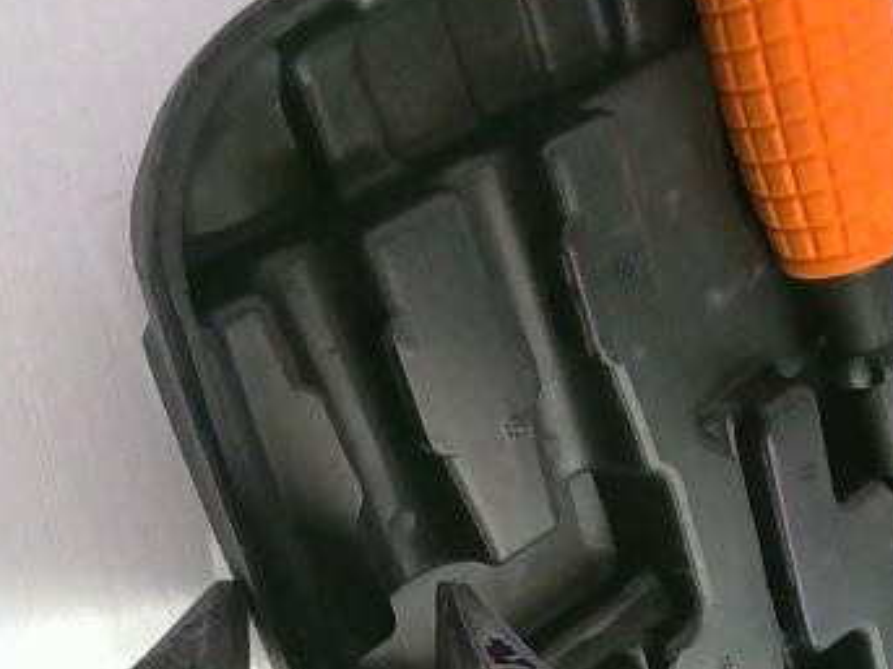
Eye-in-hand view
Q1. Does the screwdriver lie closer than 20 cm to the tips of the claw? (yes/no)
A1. yes

